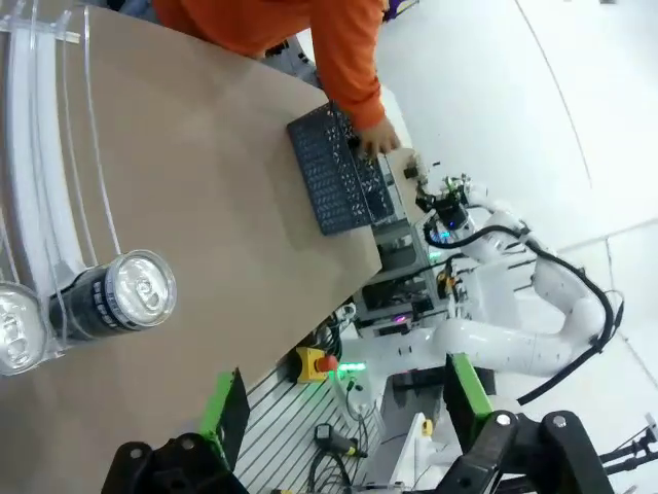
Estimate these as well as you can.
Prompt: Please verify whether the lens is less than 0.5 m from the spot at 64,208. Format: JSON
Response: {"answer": true}

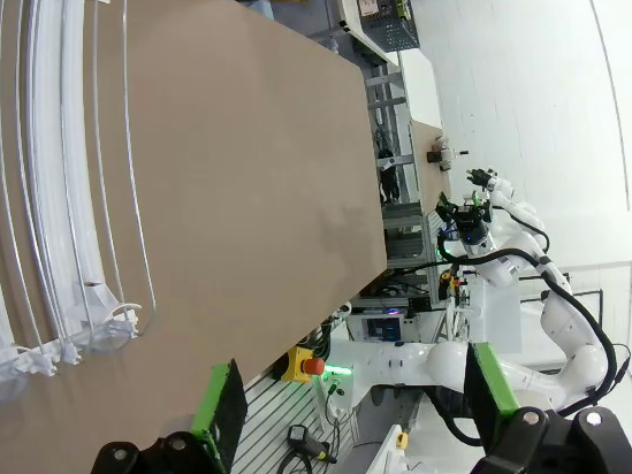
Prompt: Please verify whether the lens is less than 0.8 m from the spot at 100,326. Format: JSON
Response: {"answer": true}

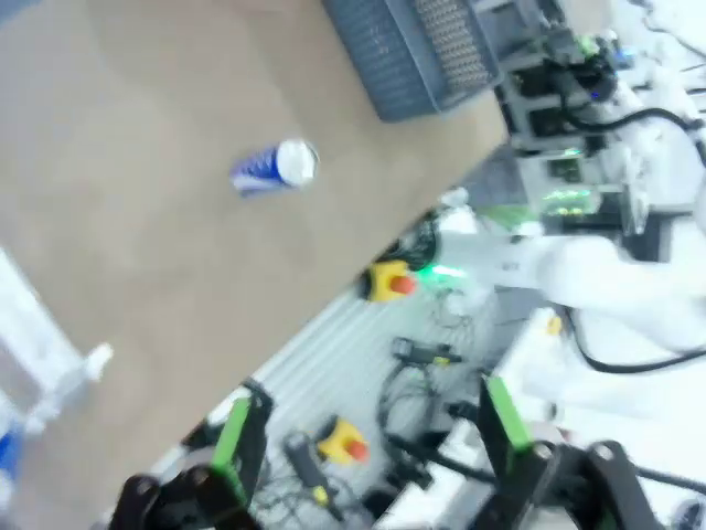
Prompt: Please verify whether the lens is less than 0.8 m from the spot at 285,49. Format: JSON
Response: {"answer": true}

